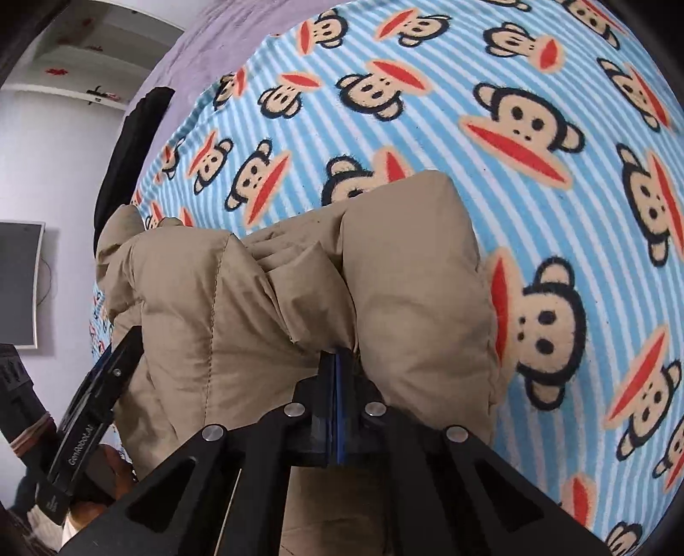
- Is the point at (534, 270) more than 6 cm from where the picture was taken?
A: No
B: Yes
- B
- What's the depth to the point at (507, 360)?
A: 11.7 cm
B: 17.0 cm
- A
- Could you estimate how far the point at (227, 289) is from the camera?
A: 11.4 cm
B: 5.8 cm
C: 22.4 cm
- A
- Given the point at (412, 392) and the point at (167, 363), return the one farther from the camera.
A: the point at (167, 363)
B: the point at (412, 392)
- A
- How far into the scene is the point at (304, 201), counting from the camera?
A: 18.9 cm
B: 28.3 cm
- A
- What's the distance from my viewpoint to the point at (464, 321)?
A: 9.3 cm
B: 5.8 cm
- A
